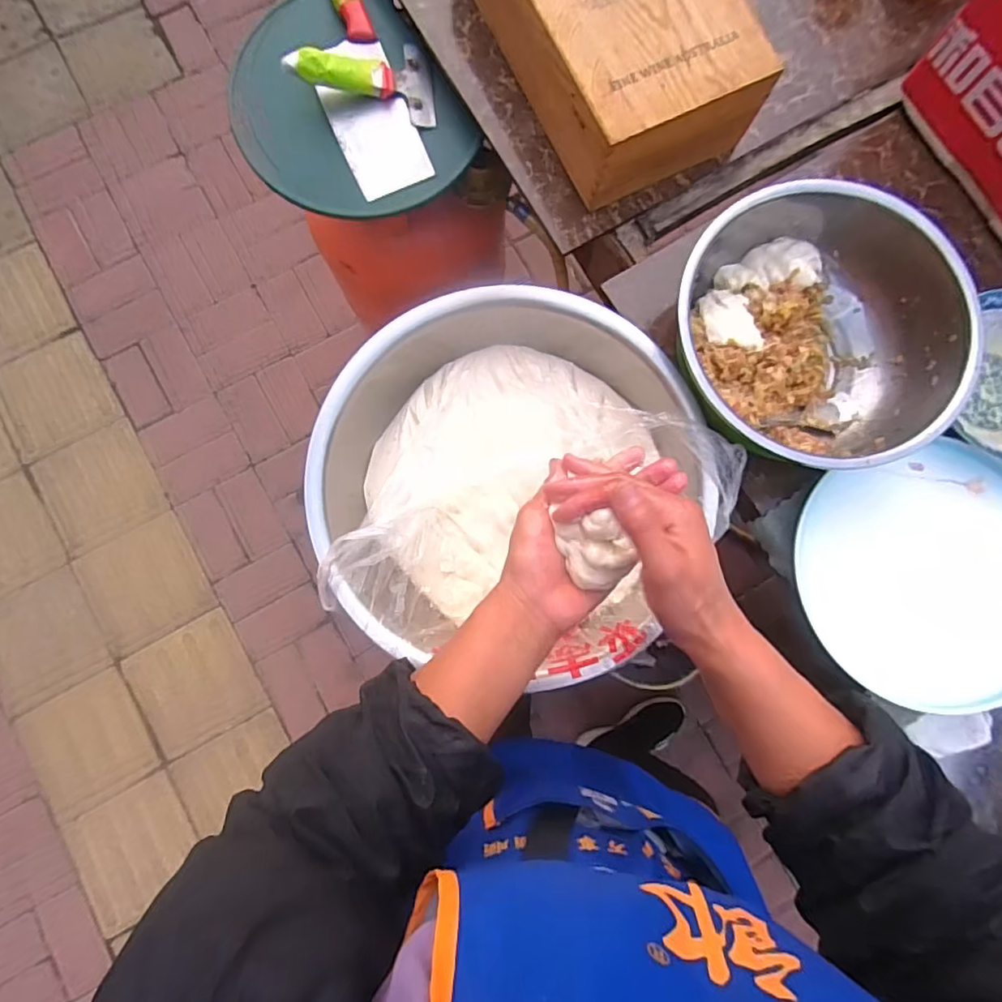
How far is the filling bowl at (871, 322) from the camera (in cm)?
53.1
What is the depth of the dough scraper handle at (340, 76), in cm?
61.2
